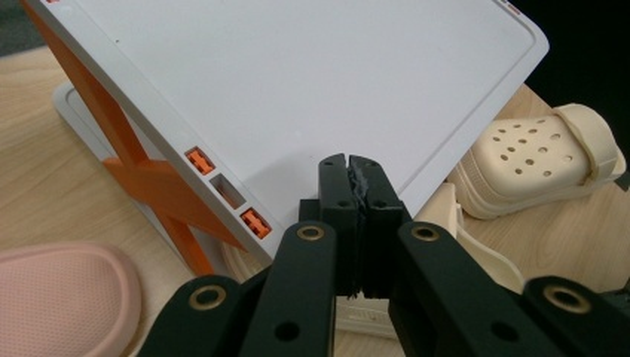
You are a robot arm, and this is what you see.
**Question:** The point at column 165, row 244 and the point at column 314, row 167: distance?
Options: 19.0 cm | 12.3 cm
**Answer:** 19.0 cm

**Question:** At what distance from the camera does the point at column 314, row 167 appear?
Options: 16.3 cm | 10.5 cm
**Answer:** 10.5 cm

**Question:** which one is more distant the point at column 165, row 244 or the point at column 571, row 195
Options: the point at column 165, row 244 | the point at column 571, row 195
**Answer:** the point at column 571, row 195

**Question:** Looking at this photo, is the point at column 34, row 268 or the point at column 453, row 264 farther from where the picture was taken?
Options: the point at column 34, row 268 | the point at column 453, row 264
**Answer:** the point at column 34, row 268

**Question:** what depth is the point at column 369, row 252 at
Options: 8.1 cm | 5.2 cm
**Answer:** 8.1 cm

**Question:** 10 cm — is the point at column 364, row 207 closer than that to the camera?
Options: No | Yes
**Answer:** Yes

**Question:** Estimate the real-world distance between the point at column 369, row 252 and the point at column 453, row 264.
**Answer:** 2.3 cm

